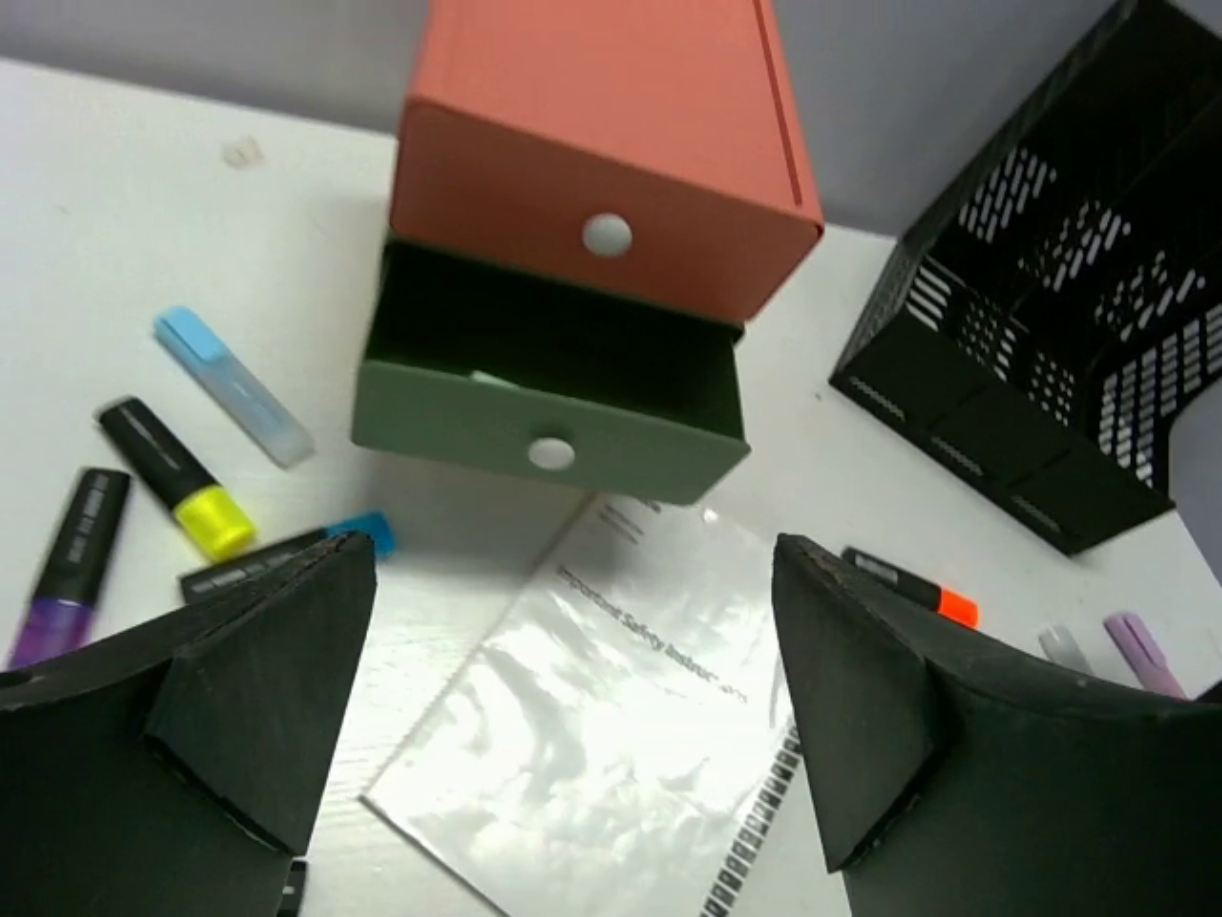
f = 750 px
the yellow-capped highlighter depth estimate - 39 cm.
